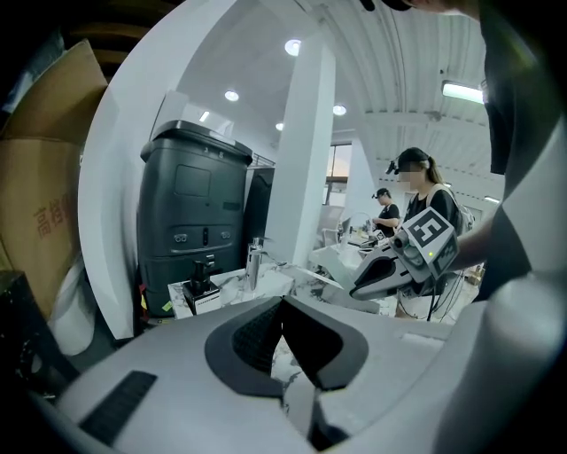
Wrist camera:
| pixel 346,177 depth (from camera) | 492.7 cm. |
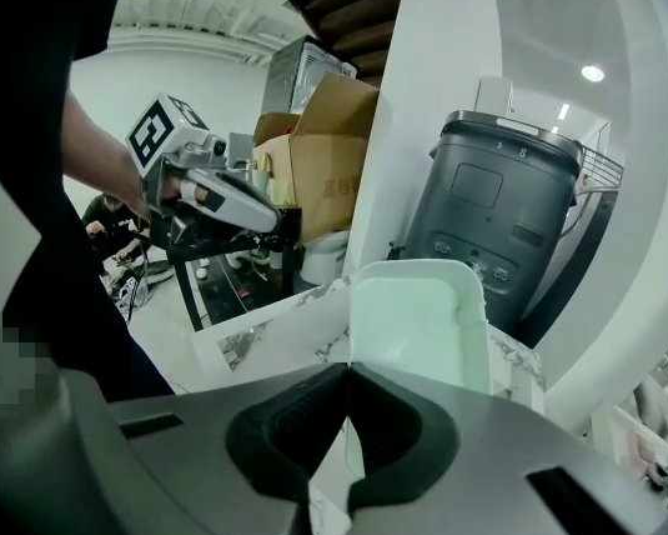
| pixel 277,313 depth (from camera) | 29.6 cm. |
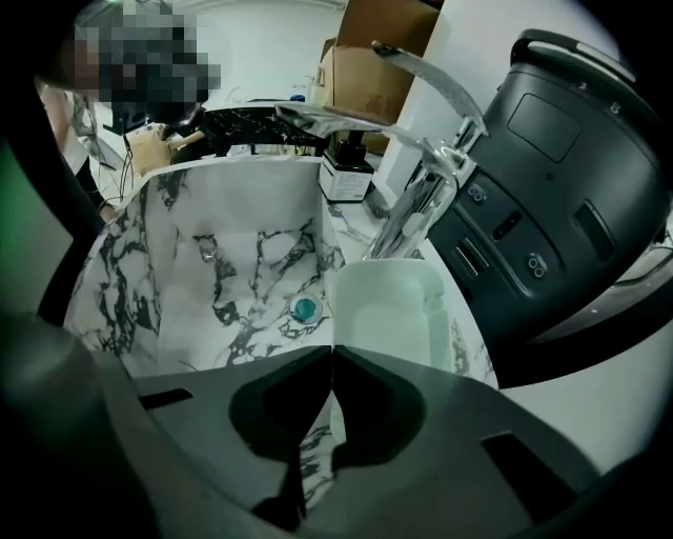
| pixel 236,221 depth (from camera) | 31.1 cm. |
